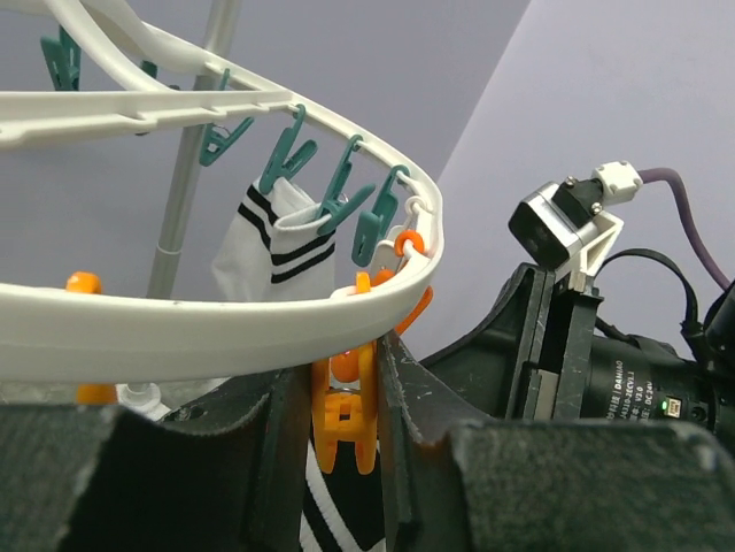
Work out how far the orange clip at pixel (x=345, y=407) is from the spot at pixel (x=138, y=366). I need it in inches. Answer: roughly 2.7 in
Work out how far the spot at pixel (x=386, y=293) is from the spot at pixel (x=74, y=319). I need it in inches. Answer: roughly 3.0 in
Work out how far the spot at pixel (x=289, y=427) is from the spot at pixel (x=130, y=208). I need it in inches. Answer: roughly 24.4 in
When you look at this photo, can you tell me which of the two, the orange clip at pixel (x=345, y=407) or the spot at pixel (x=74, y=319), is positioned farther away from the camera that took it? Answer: The orange clip at pixel (x=345, y=407), I'd say.
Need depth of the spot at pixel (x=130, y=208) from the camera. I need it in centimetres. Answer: I'd estimate 60.8 cm.
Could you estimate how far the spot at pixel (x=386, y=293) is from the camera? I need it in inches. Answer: Around 5.0 in.
